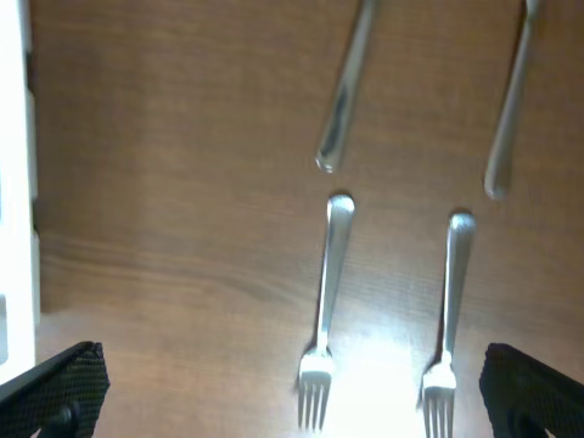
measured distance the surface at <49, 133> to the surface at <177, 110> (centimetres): 10
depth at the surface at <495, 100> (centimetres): 27
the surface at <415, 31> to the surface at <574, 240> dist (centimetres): 19
